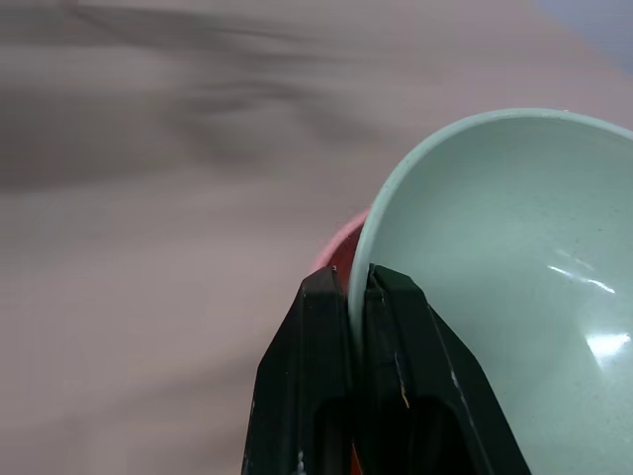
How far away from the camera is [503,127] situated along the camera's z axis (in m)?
0.11

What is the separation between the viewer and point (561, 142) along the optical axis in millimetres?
115

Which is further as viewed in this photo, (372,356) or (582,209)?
(582,209)

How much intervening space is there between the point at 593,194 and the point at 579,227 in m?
0.01

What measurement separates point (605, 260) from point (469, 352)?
0.327 feet

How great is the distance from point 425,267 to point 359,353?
0.191 feet

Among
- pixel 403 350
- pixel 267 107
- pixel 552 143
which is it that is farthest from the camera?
pixel 267 107

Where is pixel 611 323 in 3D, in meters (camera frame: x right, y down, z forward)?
(0.104, 0.030, 0.134)

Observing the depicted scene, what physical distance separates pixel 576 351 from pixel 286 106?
22.5cm

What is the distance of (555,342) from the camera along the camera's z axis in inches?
5.29

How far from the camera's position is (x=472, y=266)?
0.13 m

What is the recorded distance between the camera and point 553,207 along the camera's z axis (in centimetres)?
12.8

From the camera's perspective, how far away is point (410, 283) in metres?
0.08

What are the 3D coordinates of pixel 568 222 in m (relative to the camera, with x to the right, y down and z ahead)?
(0.086, -0.005, 0.129)

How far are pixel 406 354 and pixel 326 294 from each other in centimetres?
1.8

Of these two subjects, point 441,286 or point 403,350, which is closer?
point 403,350

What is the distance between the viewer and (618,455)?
125mm

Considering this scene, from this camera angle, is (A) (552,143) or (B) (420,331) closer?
(B) (420,331)

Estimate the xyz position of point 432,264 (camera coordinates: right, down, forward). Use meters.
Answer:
(0.039, 0.009, 0.124)

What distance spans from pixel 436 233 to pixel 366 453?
7.5 centimetres

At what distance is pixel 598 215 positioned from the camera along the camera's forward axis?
127 millimetres

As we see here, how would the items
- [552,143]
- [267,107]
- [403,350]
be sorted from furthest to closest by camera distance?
[267,107], [552,143], [403,350]

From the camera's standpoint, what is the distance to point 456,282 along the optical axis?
0.13 m
